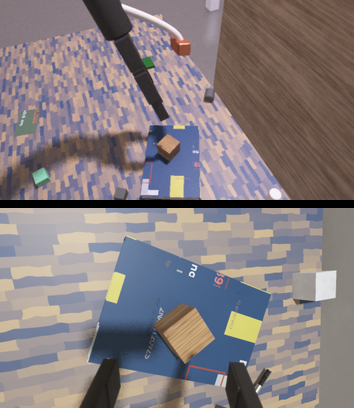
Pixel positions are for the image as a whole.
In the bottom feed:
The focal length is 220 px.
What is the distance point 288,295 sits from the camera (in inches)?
12.24

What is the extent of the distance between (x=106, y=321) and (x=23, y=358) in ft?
0.278

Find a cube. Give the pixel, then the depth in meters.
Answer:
(184,332), 0.203 meters

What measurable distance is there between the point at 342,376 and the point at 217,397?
5.640ft

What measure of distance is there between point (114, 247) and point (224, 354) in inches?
6.75

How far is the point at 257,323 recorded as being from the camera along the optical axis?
0.276 meters

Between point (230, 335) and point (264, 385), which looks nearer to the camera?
point (230, 335)

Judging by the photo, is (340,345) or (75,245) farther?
(340,345)

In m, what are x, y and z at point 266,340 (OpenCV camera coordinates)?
(0.123, 0.046, 0.308)

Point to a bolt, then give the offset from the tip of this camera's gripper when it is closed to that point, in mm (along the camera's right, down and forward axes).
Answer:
(262, 380), offset (117, 60, 173)

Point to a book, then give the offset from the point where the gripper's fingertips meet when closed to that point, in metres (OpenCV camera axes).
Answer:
(158, 293), offset (-0.017, -0.052, 0.103)

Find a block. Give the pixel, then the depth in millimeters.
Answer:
(314, 285), 280 millimeters

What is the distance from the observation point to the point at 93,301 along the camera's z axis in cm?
22.6

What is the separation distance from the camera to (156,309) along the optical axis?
0.230 meters

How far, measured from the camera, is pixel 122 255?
213 millimetres

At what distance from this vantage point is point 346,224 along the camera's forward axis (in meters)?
1.392

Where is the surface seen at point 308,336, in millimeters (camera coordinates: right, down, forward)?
(196, 43, 334)

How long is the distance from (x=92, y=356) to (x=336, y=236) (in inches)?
64.85

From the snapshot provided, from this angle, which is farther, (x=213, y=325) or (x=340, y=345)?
(x=340, y=345)

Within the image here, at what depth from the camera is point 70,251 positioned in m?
0.214

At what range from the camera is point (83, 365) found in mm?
231
